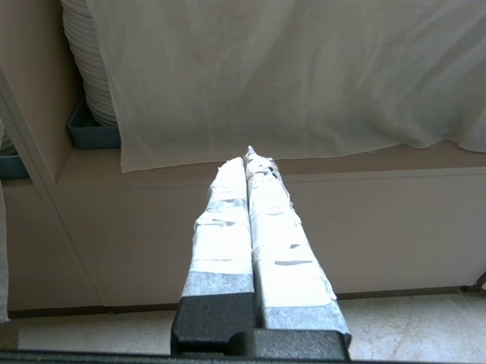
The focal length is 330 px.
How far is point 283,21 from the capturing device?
43.8 cm

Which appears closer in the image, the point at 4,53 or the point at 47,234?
the point at 4,53

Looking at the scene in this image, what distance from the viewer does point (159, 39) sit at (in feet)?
1.40

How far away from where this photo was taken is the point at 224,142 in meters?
0.52

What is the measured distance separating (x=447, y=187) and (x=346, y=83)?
0.791 ft

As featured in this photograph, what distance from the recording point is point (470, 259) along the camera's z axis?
2.302 feet

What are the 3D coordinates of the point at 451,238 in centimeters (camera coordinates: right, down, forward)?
(39.1, 10.6, 64.0)

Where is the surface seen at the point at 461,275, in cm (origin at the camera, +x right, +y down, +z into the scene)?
(47.0, 20.1, 73.6)

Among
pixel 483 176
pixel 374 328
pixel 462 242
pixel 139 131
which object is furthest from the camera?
pixel 374 328

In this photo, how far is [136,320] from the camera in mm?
714

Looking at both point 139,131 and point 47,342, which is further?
point 47,342

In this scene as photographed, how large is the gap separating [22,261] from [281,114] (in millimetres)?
516

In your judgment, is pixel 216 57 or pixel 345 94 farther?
pixel 345 94

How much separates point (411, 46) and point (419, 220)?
29.2cm

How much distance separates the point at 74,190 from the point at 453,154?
1.945ft

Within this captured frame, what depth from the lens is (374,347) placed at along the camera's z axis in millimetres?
695

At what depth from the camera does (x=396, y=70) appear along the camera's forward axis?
0.50 m

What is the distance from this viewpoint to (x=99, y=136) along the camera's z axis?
1.665 feet

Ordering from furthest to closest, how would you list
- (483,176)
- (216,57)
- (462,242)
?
1. (462,242)
2. (483,176)
3. (216,57)

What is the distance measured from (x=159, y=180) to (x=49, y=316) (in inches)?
19.66

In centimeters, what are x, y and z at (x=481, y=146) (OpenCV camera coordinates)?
(37.8, -5.7, 54.6)

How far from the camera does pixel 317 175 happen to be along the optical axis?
498mm

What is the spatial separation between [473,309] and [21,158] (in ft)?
3.12
